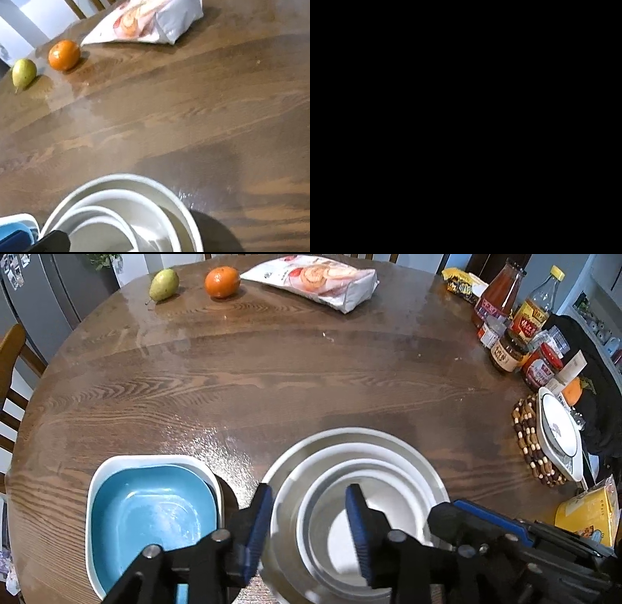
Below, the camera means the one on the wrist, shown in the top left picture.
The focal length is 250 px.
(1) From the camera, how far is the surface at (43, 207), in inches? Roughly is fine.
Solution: 11
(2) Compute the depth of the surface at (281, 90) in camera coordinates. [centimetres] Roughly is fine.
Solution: 24
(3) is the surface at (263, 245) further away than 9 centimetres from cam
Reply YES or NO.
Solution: YES
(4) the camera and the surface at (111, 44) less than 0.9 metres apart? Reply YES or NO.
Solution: YES
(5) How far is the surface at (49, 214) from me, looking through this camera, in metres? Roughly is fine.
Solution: 0.27
